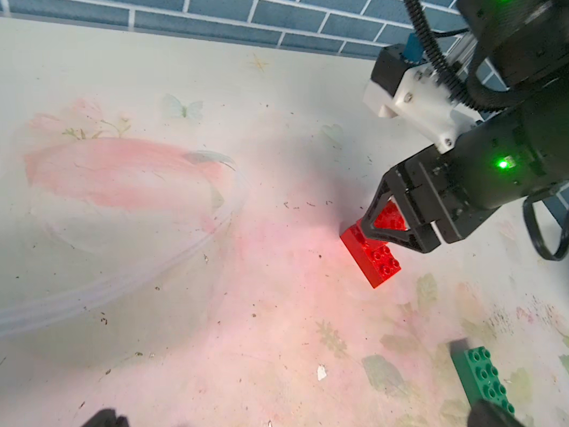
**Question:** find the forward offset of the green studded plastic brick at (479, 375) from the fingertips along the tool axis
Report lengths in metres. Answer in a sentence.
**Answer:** Counting only the direction the gripper points, the green studded plastic brick at (479, 375) is ahead of the jaw tips by 0.179 metres.

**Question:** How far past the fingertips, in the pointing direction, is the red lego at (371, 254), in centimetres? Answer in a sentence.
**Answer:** The red lego at (371, 254) lies ahead of the gripper tips, along the gripper axis, by 24.5 centimetres.

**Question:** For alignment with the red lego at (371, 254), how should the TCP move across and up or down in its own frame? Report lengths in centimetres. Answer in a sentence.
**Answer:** Aligning the claw with the red lego at (371, 254) in the end effector's frame takes 7.5 centimetres to the right and 12.0 centimetres down.

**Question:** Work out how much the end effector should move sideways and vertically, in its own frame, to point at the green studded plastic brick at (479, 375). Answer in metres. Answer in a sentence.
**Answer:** Aligning the claw with the green studded plastic brick at (479, 375) in the gripper's own frame takes 0.175 metres to the right and 0.205 metres down.

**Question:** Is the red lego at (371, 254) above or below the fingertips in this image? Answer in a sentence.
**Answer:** In the image, the red lego at (371, 254) is above the fingertips.

